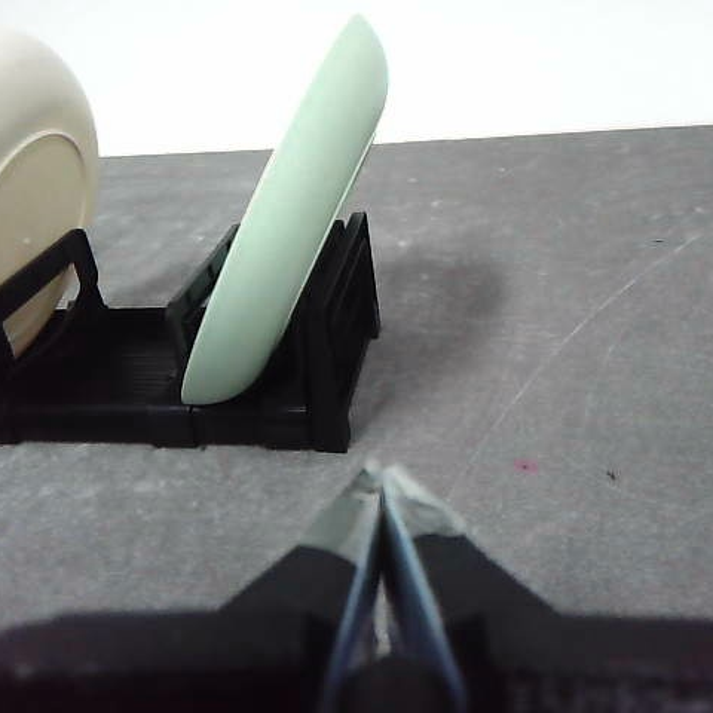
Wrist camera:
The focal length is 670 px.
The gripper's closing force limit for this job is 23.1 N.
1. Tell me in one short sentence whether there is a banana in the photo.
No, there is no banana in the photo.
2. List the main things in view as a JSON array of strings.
["pale green dish", "cream dish", "black rack", "grey surface", "gripper fingers"]
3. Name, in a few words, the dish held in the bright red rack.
The rack is black; it holds a pale green dish.
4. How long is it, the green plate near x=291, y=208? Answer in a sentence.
That's around 17.4 centimetres.
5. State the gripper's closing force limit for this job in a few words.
23.1 N
